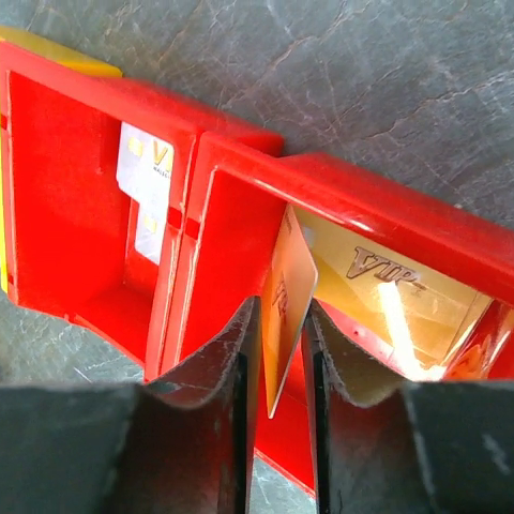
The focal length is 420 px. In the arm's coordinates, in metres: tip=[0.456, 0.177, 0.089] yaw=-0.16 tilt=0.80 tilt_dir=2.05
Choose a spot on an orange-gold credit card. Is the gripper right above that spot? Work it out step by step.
Orange-gold credit card: at (288, 284)
Going straight down, the gripper lands at: (284, 305)
Offset right in the image ~ 0.000 m
Offset up in the image ~ 0.007 m
Image right, in the arm's axes = (cos(yaw), sin(yaw)) = (cos(-0.16), sin(-0.16)) = (0.987, -0.159)
Image up, in the arm's axes = (-sin(yaw), cos(yaw)) = (0.159, 0.987)
Move = offset right * image right + offset up * image up = 0.000 * (0.987, -0.159) + 0.007 * (0.159, 0.987) = (0.001, 0.007) m
Target = tip + move = (0.456, 0.177) + (0.001, 0.007) = (0.457, 0.184) m
Distance to move = sqrt(0.001**2 + 0.007**2) = 0.007 m
Lined up (within 0.02 m)? 0.007 < 0.02, so yes
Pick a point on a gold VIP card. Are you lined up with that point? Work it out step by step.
Gold VIP card: at (406, 295)
Going straight down, the gripper lands at: (284, 305)
Offset right in the image ~ 0.032 m
Offset up in the image ~ -0.004 m
Image right, in the arm's axes = (cos(yaw), sin(yaw)) = (cos(-0.16), sin(-0.16)) = (0.987, -0.159)
Image up, in the arm's axes = (-sin(yaw), cos(yaw)) = (0.159, 0.987)
Move = offset right * image right + offset up * image up = 0.032 * (0.987, -0.159) + (-0.004) * (0.159, 0.987) = (0.031, -0.009) m
Target = tip + move = (0.456, 0.177) + (0.031, -0.009) = (0.487, 0.168) m
Distance to move = sqrt(0.031**2 + (-0.009)**2) = 0.032 m
Lined up (within 0.02 m)? 0.032 >= 0.02, so no
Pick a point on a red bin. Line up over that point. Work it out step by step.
Red bin: at (481, 257)
Going straight down, the gripper lands at: (284, 305)
Offset right in the image ~ 0.063 m
Offset up in the image ~ 0.028 m
Image right, in the arm's axes = (cos(yaw), sin(yaw)) = (cos(-0.16), sin(-0.16)) = (0.987, -0.159)
Image up, in the arm's axes = (-sin(yaw), cos(yaw)) = (0.159, 0.987)
Move = offset right * image right + offset up * image up = 0.063 * (0.987, -0.159) + 0.028 * (0.159, 0.987) = (0.067, 0.018) m
Target = tip + move = (0.456, 0.177) + (0.067, 0.018) = (0.523, 0.195) m
Distance to move = sqrt(0.067**2 + 0.018**2) = 0.069 m
Lined up to begin with (within 0.02 m)? 0.069 >= 0.02, so no
